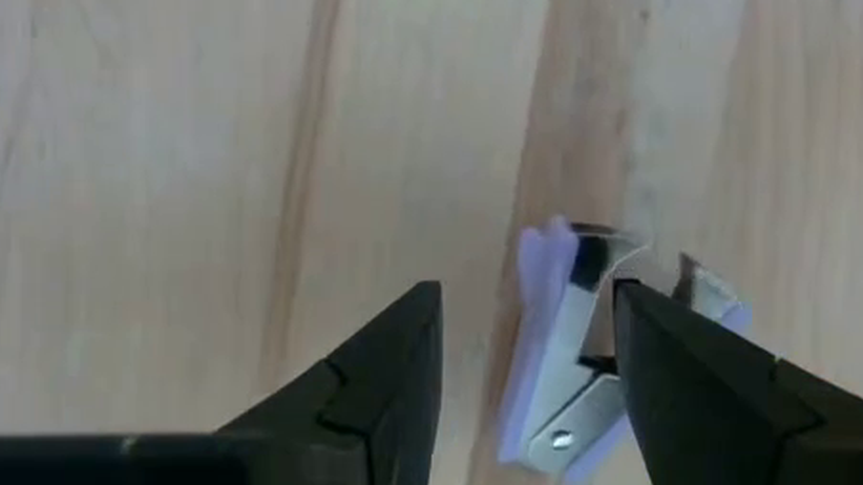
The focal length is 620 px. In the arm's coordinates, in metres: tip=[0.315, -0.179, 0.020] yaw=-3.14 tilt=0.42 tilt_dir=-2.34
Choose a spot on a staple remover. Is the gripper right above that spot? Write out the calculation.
Staple remover: at (562, 358)
Where the gripper would land: (482, 277)
Offset right in the picture ≈ 0.013 m
Offset up in the picture ≈ -0.015 m
Picture right, in the arm's axes = (cos(yaw), sin(yaw)) = (cos(-3.14), sin(-3.14)) = (-1.000, -0.002)
Picture up, in the arm's axes = (-sin(yaw), cos(yaw)) = (0.002, -1.000)
Move = offset right × picture right + offset up × picture up = 0.013 × (-1.000, -0.002) + (-0.015) × (0.002, -1.000) = (-0.013, 0.015) m
Goal = tip + move = (0.315, -0.179) + (-0.013, 0.015) = (0.302, -0.164) m
Distance to move = √((-0.013)² + 0.015²) = 0.01985 m
Lined up (within 0.02 m)? 0.01985 < 0.02, so yes
